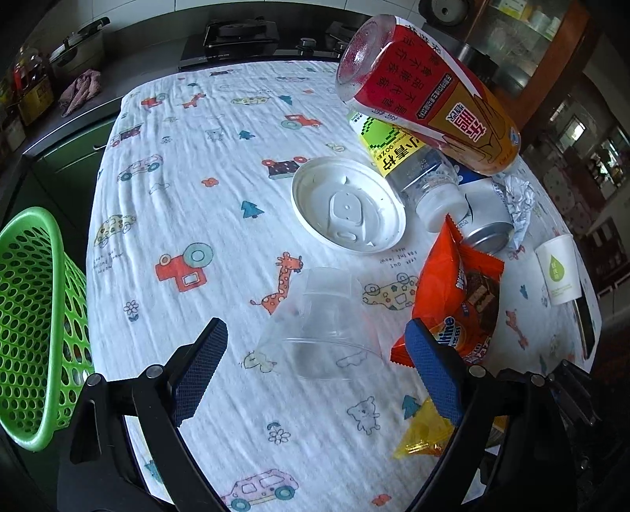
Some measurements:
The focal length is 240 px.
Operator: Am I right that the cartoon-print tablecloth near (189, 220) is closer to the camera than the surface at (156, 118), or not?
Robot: yep
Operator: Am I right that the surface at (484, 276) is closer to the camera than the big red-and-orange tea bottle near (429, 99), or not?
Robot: nope
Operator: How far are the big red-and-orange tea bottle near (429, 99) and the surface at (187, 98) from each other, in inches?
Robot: 12.4
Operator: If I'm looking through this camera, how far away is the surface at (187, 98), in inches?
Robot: 9.9
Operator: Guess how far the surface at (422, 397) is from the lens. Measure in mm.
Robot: 141
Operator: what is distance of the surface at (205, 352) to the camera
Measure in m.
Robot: 0.085
